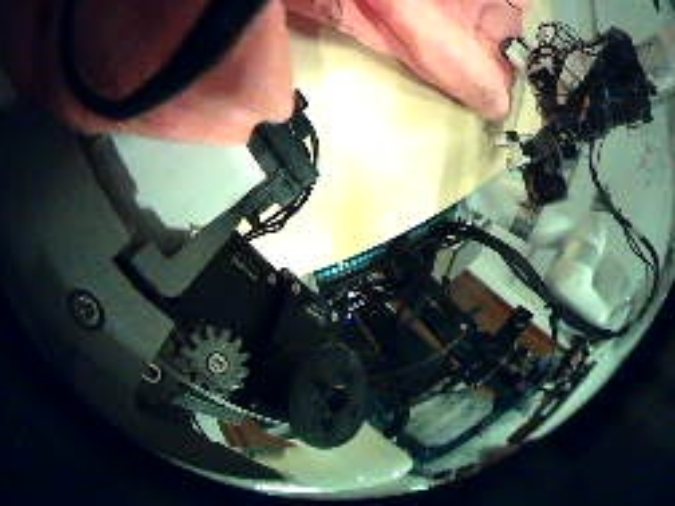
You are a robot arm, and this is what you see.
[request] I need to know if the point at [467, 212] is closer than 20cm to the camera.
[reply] No
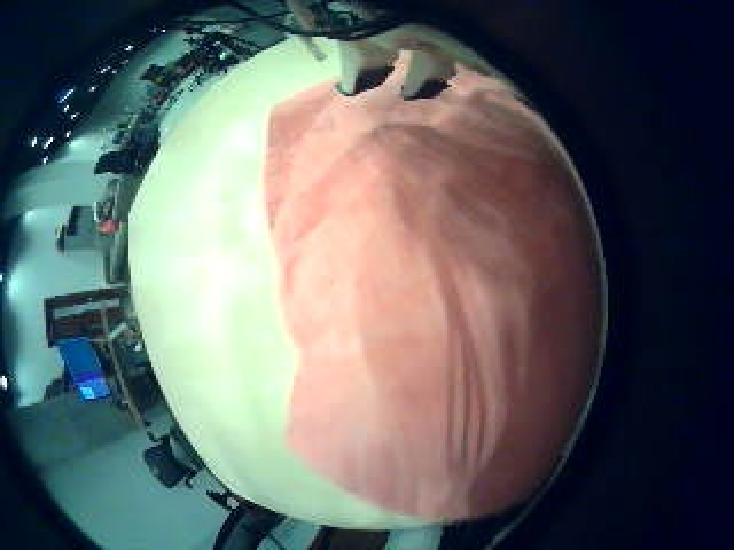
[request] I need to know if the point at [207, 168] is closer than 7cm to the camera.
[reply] No
